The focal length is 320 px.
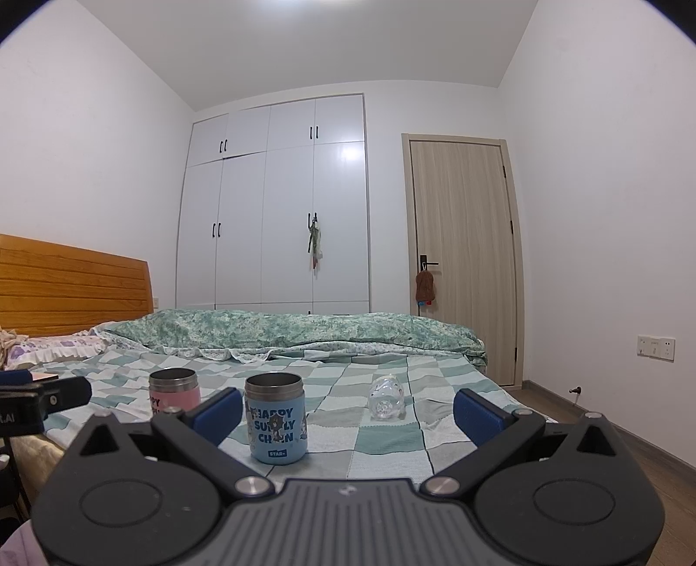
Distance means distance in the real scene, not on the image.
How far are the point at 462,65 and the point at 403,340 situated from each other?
2.527 meters

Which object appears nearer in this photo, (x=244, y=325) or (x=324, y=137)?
(x=244, y=325)

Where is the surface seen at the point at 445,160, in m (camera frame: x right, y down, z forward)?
(0.763, -1.238, 2.346)

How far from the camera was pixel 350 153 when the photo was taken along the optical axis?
241.7cm

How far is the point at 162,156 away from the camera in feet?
7.271

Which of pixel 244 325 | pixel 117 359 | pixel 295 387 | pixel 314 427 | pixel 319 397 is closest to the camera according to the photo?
pixel 295 387

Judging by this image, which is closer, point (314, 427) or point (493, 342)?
point (314, 427)

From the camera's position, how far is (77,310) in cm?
135.5

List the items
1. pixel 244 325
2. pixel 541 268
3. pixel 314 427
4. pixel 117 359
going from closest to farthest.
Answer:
1. pixel 314 427
2. pixel 117 359
3. pixel 244 325
4. pixel 541 268

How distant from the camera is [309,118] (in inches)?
96.45

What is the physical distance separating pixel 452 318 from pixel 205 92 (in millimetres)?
3025

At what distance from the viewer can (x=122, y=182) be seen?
1.788 metres

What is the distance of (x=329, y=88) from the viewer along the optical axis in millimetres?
2432

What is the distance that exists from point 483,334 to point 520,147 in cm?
156.2

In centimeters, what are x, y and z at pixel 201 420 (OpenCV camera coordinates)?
(-5.0, 3.6, 9.6)

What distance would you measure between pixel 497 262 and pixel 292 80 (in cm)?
239.2

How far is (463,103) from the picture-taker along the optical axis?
2.320 meters

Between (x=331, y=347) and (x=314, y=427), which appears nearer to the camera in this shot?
(x=314, y=427)

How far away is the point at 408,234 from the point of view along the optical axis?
237.8 centimetres

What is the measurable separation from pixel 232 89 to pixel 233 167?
32.59 inches

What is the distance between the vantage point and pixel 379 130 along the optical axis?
2394 mm

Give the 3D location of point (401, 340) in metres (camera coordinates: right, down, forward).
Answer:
(0.185, 0.104, 1.187)

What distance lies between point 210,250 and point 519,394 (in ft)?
9.012
